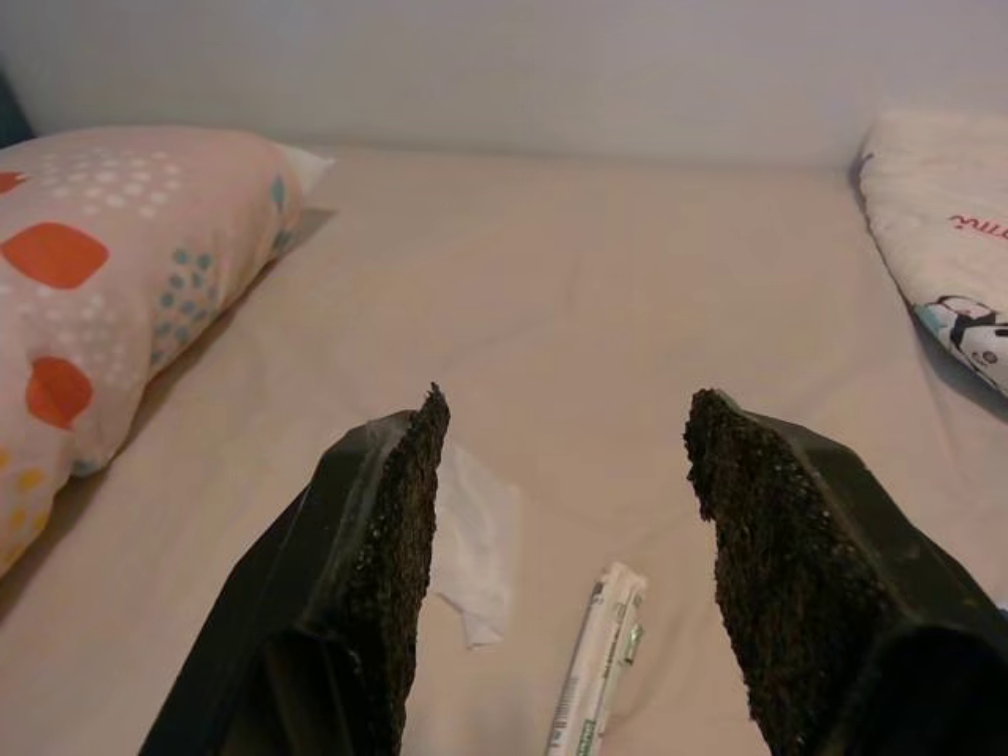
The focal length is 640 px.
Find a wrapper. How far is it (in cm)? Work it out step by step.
Position in the image: (596, 671)
Edges: (573, 656), (621, 671)
Apparent size = sqrt((621 - 573)**2 + (671 - 656)**2) = 50 px
Real size ~ 3.0 cm
Depth = focal length * real size / apparent size = 640 * 3.0 / 50 = 38.4 cm
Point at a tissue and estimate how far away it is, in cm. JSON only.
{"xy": [471, 542], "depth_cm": 45.3}
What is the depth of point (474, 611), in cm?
41.9
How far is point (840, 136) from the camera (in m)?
0.866
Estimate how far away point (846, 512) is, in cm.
6.8
